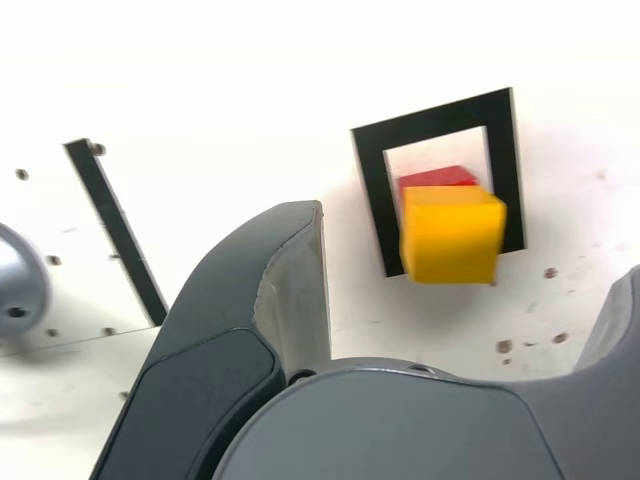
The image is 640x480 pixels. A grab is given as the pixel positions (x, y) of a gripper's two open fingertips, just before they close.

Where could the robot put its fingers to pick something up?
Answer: [[443, 300], [450, 143]]

